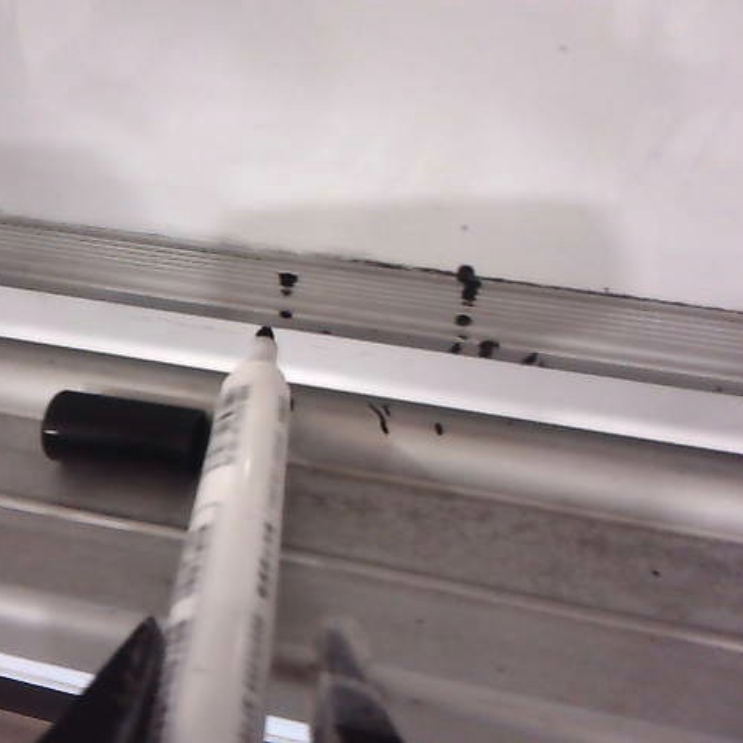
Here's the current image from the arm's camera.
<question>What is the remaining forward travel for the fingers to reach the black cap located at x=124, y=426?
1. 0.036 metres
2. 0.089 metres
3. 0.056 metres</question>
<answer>3</answer>
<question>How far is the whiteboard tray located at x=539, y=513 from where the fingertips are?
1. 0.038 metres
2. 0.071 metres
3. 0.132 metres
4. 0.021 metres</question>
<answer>2</answer>
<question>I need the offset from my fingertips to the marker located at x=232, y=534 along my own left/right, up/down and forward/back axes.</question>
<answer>0.000 metres to the left, 0.012 metres up and 0.008 metres forward</answer>
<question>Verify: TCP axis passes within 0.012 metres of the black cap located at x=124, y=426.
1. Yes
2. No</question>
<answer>2</answer>
